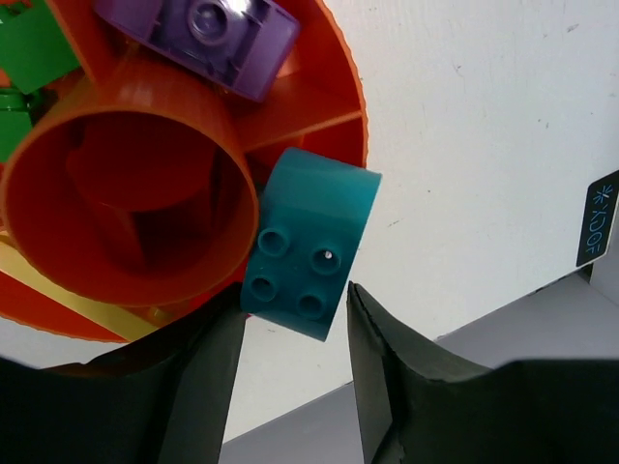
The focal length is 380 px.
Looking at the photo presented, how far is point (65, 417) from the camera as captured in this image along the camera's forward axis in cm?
4.6

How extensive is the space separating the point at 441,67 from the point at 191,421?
0.737 ft

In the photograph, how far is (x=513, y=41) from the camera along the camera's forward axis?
0.225m

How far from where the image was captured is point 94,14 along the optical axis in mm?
106

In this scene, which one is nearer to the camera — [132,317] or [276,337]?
[132,317]

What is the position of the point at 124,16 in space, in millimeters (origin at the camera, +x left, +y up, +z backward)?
(53, 63, -107)

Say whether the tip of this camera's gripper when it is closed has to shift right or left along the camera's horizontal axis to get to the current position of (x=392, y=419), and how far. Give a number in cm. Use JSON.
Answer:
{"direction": "right", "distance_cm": 2.1}

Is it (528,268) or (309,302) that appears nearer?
(309,302)

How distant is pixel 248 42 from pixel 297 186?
53mm

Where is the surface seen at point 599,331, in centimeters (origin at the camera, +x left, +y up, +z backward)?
(-30.7, -9.9, -39.7)

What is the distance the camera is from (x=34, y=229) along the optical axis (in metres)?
0.099

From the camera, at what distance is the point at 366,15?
195 mm

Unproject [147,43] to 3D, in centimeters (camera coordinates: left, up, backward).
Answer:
(4.8, 5.8, -11.2)

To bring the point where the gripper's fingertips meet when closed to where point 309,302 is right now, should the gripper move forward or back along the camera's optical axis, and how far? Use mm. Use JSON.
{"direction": "back", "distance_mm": 30}

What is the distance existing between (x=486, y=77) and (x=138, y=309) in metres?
0.236

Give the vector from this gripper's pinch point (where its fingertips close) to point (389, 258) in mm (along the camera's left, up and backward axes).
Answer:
(-70, 0, -156)

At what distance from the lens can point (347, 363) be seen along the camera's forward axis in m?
0.379

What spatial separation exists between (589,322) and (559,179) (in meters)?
0.199

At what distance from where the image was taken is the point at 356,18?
19.5 cm

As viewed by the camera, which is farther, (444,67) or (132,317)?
(444,67)

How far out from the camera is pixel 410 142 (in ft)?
0.813

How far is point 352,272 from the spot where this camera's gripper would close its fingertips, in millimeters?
160

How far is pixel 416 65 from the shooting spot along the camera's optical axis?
0.716 ft

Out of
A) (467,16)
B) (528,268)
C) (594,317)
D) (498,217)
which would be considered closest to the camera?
(467,16)

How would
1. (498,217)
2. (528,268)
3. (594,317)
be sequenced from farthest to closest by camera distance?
(594,317), (528,268), (498,217)

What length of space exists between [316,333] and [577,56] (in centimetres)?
25.8
